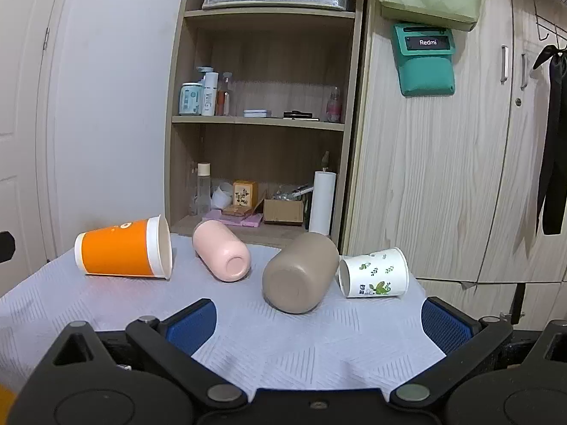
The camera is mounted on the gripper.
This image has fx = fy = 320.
the pink cup at [221, 255] width (real): 6.1 cm
further back: the white leaf-print paper cup at [373, 279] or the pale cloth: the white leaf-print paper cup
the white leaf-print paper cup at [373, 279] - width: 5.8 cm
the pink cup at [221, 255] range from camera: 40.5 cm
the white leaf-print paper cup at [373, 279] end-to-end length: 9.4 cm
sensor-to-taupe cup at [301, 272] distance: 34.6 cm
camera-to-orange paper cup at [122, 248] distance: 35.6 cm
